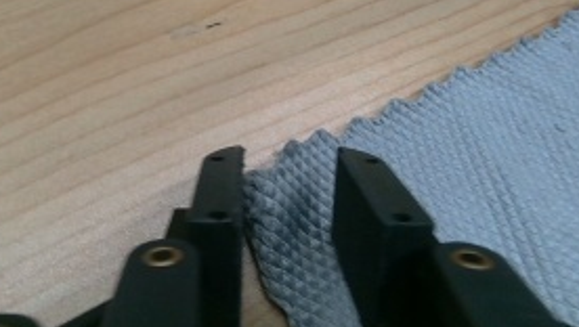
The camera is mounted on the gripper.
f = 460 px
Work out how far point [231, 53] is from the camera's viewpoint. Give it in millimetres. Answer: The distance from the camera to point [231, 53] is 140 mm.
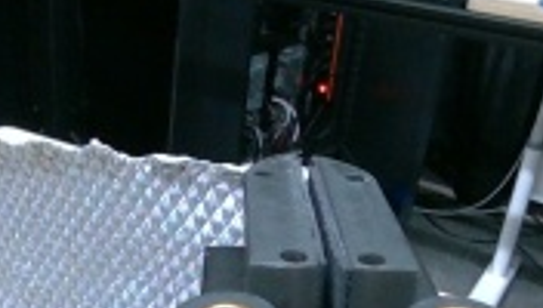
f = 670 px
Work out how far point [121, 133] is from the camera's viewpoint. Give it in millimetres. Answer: The distance from the camera to point [121, 133] is 1738 mm.
